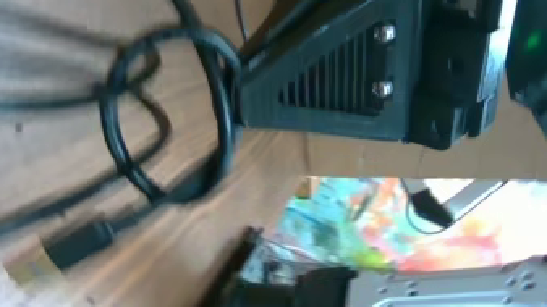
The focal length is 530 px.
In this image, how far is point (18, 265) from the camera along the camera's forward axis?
0.298 m

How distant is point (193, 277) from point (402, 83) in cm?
39.6

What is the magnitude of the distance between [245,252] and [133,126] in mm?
313

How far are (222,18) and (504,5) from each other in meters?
0.430

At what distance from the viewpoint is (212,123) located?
0.569 meters

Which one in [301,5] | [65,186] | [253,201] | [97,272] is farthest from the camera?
[253,201]

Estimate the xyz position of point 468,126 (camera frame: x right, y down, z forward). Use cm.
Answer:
(7.7, -1.1, 20.5)

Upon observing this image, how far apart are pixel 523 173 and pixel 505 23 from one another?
2.835 feet

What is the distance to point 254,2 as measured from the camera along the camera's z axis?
2.263 feet

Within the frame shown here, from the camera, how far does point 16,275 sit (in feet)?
0.974

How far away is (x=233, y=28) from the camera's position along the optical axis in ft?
2.018

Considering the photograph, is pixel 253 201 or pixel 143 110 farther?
pixel 253 201

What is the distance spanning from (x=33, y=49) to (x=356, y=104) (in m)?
0.203

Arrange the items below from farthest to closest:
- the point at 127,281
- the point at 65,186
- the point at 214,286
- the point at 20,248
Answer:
1. the point at 214,286
2. the point at 127,281
3. the point at 65,186
4. the point at 20,248

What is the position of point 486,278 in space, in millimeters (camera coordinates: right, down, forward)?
(197, 116, 473)

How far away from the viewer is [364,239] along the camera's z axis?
8.656 ft

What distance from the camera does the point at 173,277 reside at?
0.491 metres

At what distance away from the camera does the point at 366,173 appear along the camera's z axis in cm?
105.7

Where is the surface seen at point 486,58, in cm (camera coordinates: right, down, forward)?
(7.9, -3.5, 19.1)

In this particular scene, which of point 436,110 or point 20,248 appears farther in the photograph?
point 20,248

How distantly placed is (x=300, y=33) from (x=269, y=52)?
0.013 metres

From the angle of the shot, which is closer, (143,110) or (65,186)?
(65,186)

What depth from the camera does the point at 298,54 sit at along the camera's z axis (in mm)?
170
